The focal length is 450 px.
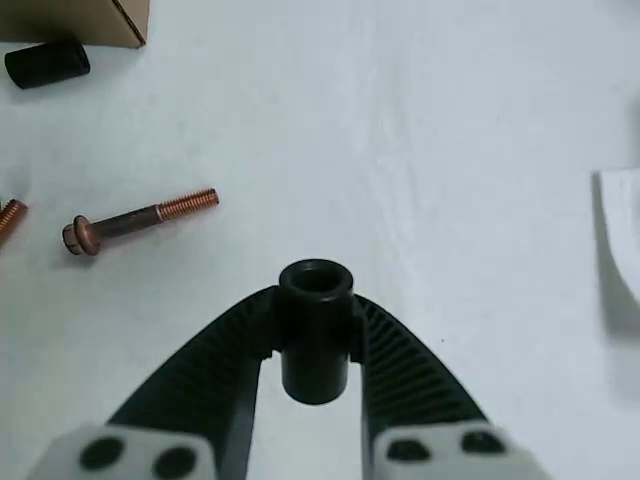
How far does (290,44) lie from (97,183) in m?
0.123

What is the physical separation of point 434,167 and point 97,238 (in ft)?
0.564

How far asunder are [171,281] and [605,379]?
0.737ft

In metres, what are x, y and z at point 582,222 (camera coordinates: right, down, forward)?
(0.131, -0.009, 0.235)

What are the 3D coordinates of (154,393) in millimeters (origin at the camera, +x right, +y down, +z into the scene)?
(-34, 30, 88)

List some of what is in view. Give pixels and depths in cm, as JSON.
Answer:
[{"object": "smooth black tubular sleeve", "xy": [315, 366], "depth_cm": 12.8}]

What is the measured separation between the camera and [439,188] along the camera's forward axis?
0.235 meters

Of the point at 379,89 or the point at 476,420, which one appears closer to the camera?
the point at 476,420

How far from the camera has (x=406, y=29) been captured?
242mm

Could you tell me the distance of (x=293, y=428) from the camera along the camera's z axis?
0.223 meters

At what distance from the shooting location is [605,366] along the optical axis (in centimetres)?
22.9

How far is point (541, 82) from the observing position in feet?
0.789

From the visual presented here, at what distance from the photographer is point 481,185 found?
23.5 cm

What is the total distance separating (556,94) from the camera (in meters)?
0.240

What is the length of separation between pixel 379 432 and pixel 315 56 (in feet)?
0.679

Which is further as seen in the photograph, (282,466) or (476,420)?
(282,466)

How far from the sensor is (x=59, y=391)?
0.221 m
